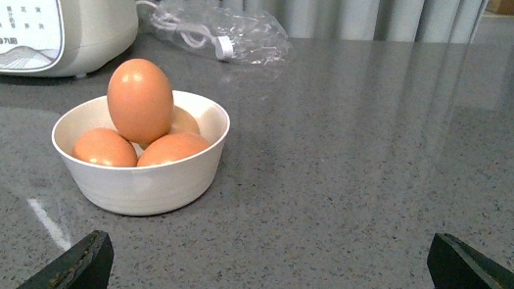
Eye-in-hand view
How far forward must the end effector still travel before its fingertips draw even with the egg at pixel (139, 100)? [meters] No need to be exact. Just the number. 0.15
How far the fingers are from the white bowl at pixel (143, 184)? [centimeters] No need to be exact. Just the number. 14
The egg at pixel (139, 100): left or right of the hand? left
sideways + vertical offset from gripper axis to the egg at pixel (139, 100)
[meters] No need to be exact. left 0.07, then down 0.02
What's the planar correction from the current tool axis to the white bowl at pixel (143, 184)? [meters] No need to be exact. left 0.06, then down 0.06
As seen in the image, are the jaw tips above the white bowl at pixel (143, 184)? no
